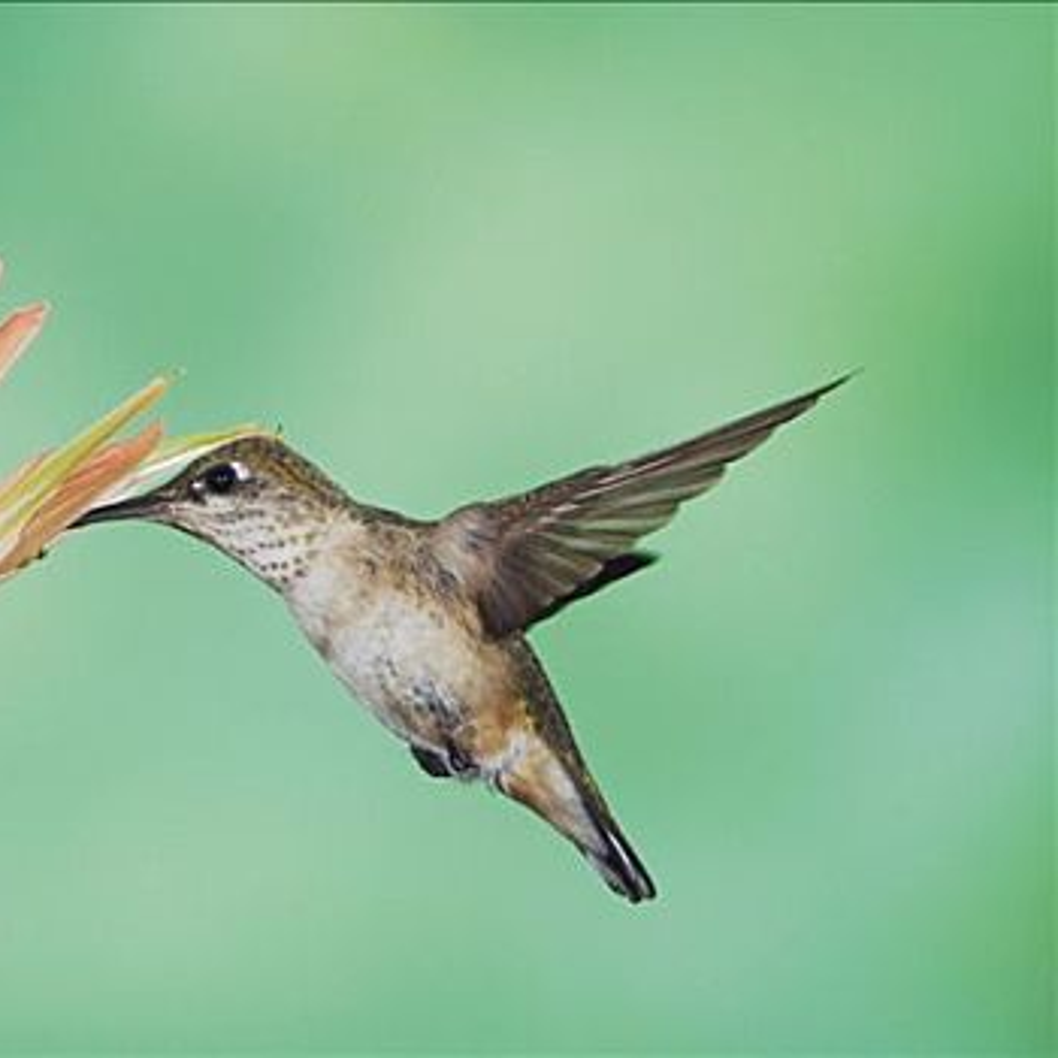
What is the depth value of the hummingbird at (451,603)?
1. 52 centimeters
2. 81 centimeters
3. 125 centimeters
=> 1.
